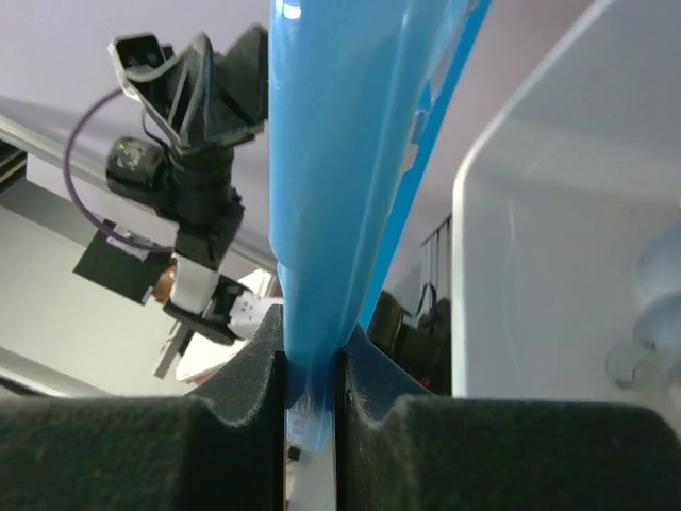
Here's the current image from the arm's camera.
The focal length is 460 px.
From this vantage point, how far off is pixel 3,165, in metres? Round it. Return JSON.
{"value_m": 2.93}
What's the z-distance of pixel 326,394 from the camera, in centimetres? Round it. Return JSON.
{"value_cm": 8}
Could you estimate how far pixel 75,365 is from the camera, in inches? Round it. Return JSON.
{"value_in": 97}
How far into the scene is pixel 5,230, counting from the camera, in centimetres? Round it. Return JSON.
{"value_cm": 267}
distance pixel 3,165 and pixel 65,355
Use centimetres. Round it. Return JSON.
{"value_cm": 144}
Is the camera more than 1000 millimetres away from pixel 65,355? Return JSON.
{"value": true}
